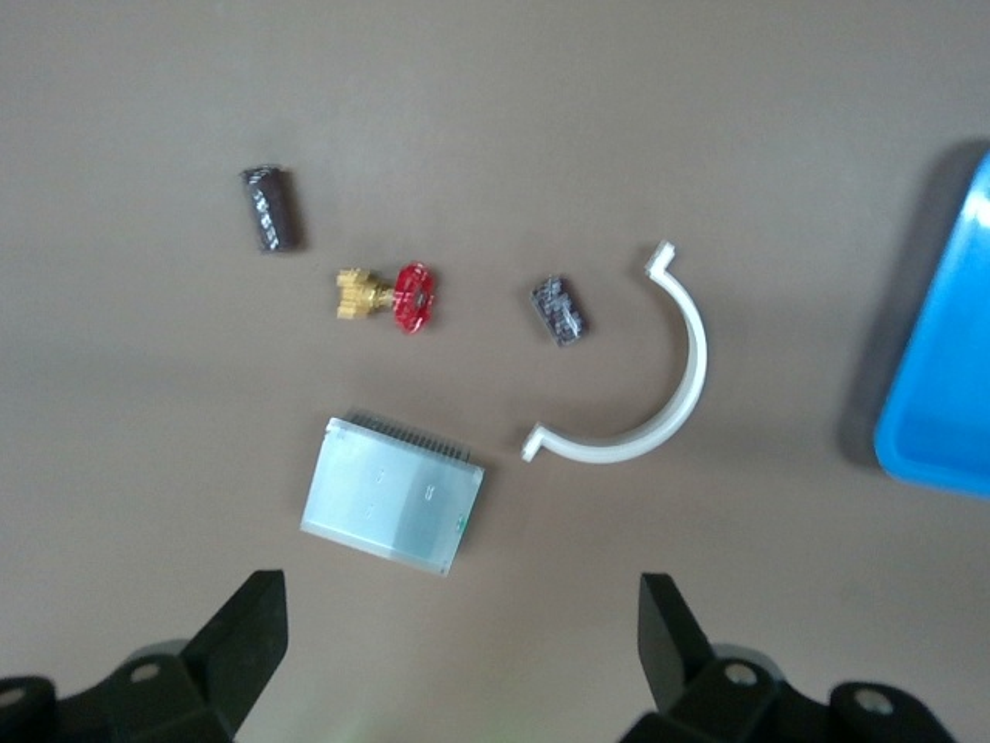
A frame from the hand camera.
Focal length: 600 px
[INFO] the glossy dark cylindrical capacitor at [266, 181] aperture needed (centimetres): 3
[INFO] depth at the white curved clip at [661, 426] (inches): 19
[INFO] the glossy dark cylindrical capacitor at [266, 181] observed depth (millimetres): 447
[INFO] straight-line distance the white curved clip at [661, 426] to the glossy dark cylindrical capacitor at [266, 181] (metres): 0.36
